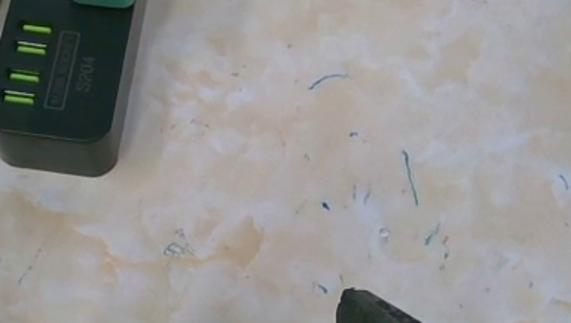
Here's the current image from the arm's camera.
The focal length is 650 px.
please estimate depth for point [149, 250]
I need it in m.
approx. 0.244 metres

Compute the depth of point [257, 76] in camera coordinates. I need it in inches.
approx. 11.2 inches

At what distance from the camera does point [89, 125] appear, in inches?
approx. 9.0 inches

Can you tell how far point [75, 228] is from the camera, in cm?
approx. 24.2 centimetres

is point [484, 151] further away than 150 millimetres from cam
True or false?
true

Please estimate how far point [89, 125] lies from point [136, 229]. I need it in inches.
approx. 1.8 inches

